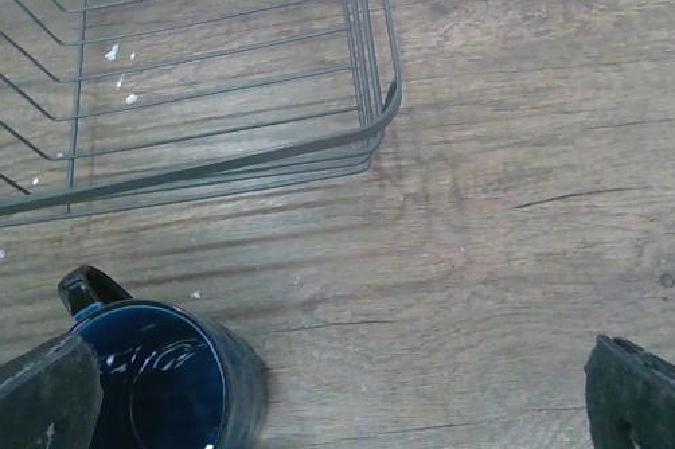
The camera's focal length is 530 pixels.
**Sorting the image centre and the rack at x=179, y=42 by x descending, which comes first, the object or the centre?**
the centre

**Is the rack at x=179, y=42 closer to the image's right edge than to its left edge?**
no

